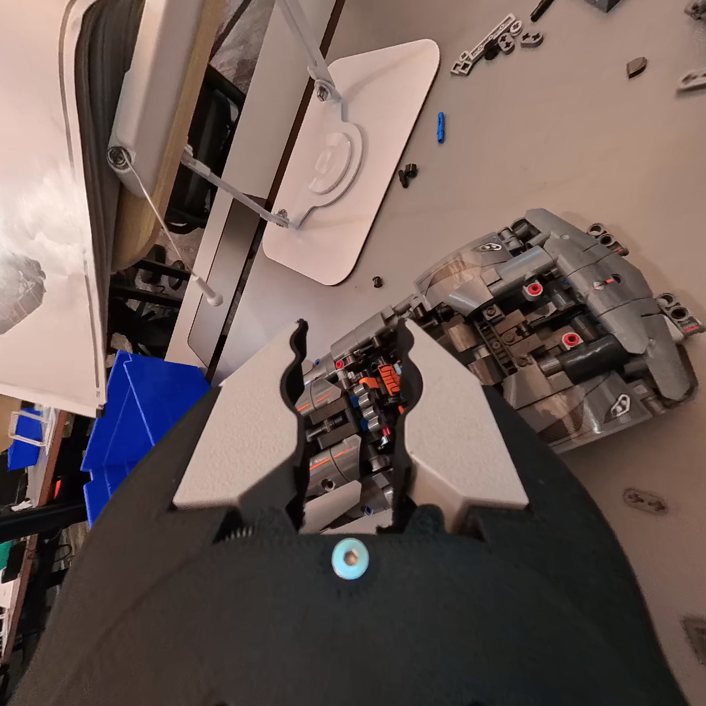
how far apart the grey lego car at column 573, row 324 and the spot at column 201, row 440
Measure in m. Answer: 0.179 m
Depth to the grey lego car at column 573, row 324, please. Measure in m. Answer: 0.157 m
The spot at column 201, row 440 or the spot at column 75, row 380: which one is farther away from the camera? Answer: The spot at column 75, row 380
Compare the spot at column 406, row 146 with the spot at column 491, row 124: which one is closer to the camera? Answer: The spot at column 491, row 124
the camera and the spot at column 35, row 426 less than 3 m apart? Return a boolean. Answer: True
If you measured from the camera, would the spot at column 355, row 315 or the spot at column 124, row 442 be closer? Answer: The spot at column 355, row 315
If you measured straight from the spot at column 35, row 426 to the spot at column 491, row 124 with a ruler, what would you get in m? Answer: 2.218 m
